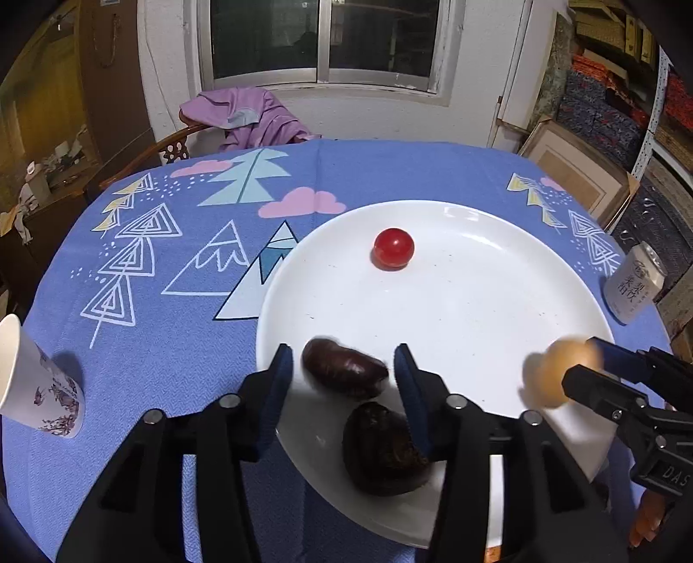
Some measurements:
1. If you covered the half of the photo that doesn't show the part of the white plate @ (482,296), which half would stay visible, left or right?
right
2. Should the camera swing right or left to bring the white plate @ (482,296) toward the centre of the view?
right
